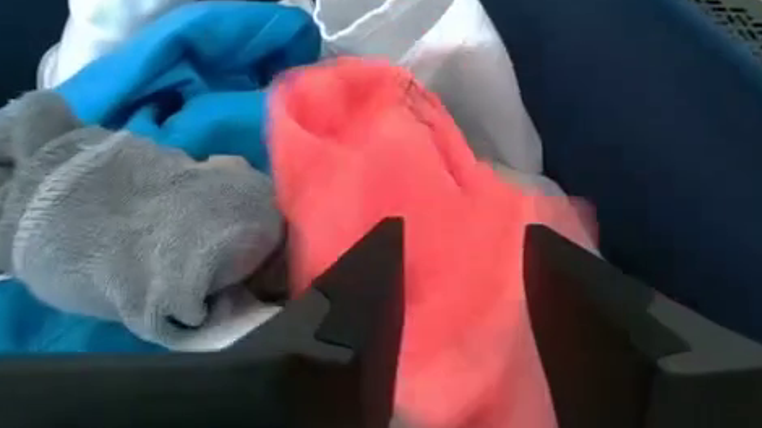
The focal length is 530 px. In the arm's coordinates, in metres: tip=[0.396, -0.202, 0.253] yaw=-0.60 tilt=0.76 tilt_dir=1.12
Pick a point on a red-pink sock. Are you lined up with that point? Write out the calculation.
Red-pink sock: at (381, 198)
Going straight down, the gripper lands at: (471, 263)
Offset right in the picture: about -0.022 m
Offset up in the picture: about 0.016 m
Picture right, in the arm's axes = (cos(yaw), sin(yaw)) = (cos(-0.60), sin(-0.60)) = (0.825, -0.565)
Picture up, in the arm's axes = (-sin(yaw), cos(yaw)) = (0.565, 0.825)
Move = offset right * picture right + offset up * picture up = -0.022 * (0.825, -0.565) + 0.016 * (0.565, 0.825) = (-0.009, 0.026) m
Target = tip + move = (0.396, -0.202) + (-0.009, 0.026) = (0.387, -0.176) m
Length of the move = sqrt((-0.009)^2 + 0.026^2) = 0.028 m
Lined up (within 0.02 m)? 0.028 >= 0.02, so no
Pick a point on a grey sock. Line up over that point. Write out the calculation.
Grey sock: at (89, 232)
Going straight down, the gripper lands at: (471, 263)
Offset right in the picture: about -0.094 m
Offset up in the picture: about 0.007 m
Picture right, in the arm's axes = (cos(yaw), sin(yaw)) = (cos(-0.60), sin(-0.60)) = (0.825, -0.565)
Picture up, in the arm's axes = (-sin(yaw), cos(yaw)) = (0.565, 0.825)
Move = offset right * picture right + offset up * picture up = -0.094 * (0.825, -0.565) + 0.007 * (0.565, 0.825) = (-0.074, 0.059) m
Target = tip + move = (0.396, -0.202) + (-0.074, 0.059) = (0.322, -0.143) m
Length of the move = sqrt((-0.074)^2 + 0.059^2) = 0.095 m
Already lined up (within 0.02 m)? 0.095 >= 0.02, so no
